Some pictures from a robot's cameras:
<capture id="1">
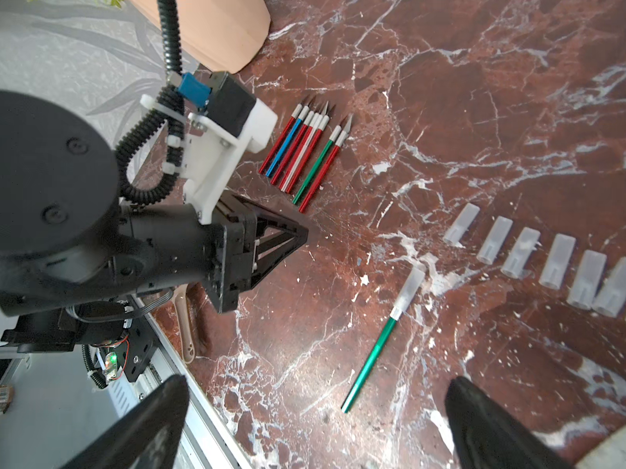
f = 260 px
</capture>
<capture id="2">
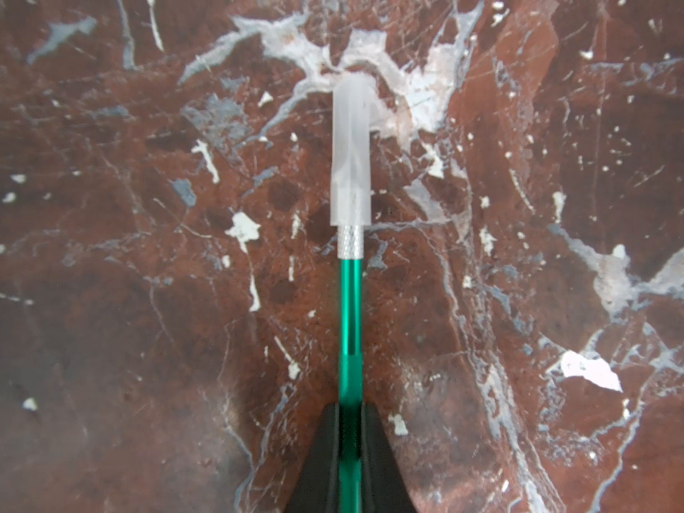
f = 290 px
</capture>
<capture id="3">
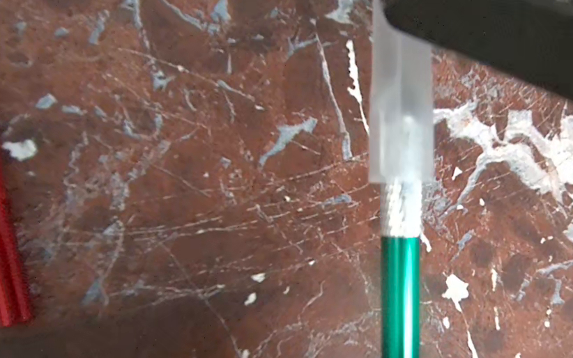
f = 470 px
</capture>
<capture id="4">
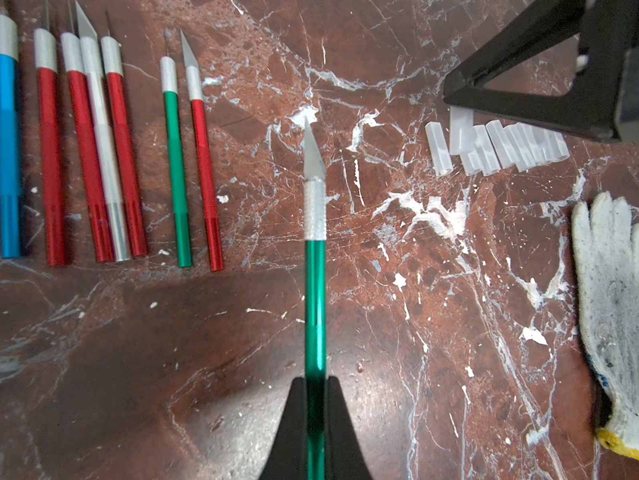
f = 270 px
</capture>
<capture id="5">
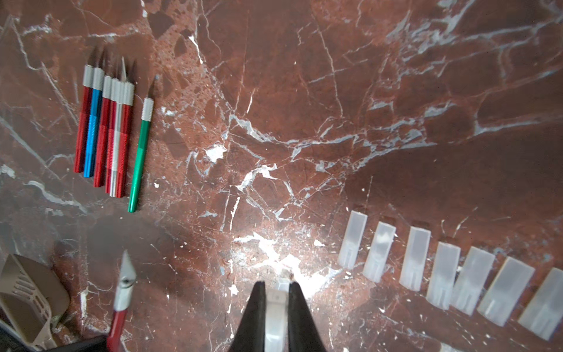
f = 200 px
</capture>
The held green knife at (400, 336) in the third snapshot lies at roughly 0.083 meters from the camera.
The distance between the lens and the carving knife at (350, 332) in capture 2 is 0.091 meters.
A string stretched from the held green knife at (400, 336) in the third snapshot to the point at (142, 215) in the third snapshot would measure 0.081 meters.
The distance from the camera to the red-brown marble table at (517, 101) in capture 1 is 0.259 meters.
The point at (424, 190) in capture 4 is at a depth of 0.209 meters.
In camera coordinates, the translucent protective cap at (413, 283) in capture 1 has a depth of 0.247 meters.
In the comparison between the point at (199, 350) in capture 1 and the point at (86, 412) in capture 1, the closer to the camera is the point at (199, 350) in capture 1.
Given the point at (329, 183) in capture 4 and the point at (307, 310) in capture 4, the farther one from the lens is the point at (329, 183) in capture 4.
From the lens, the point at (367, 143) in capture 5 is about 0.150 meters away.
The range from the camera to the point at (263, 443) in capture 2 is 0.097 meters.
